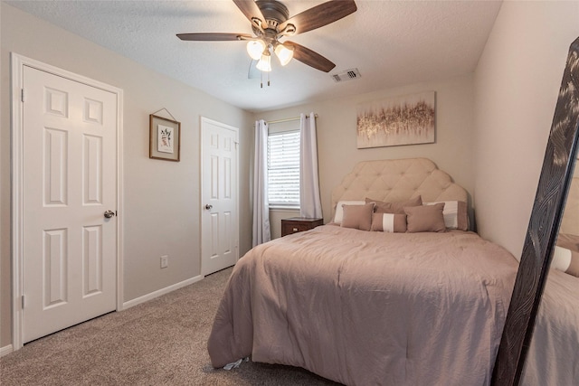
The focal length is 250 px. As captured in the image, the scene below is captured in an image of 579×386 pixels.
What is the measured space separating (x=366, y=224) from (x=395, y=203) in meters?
0.53

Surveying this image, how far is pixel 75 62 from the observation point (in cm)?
221

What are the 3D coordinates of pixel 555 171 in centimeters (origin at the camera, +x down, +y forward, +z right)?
(-8, 93, 98)

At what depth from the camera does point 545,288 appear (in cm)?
83

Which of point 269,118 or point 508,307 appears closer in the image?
point 508,307

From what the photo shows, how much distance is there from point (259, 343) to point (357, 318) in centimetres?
62

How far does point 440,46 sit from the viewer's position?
2.37m

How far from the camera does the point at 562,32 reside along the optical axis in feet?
3.42

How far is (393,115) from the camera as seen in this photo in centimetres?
332

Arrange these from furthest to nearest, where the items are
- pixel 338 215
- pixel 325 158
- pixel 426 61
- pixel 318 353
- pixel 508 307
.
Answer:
pixel 325 158 > pixel 338 215 > pixel 426 61 > pixel 318 353 > pixel 508 307

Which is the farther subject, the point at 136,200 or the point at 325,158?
the point at 325,158

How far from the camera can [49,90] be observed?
205 centimetres

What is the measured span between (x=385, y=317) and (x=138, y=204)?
2582mm

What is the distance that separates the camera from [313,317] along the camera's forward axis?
56.3 inches

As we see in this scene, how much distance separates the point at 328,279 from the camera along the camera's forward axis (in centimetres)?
141

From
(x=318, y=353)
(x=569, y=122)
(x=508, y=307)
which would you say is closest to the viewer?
(x=569, y=122)

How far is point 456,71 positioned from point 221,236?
3.64 meters

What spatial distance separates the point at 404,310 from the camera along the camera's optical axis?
121 centimetres

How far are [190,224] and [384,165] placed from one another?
2.65 meters

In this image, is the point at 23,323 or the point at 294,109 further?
the point at 294,109

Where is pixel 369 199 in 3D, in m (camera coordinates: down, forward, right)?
(0.08, 3.22, 1.02)

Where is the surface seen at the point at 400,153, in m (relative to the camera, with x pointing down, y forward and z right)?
(-0.52, 3.33, 1.46)

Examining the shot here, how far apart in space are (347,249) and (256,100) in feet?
9.40
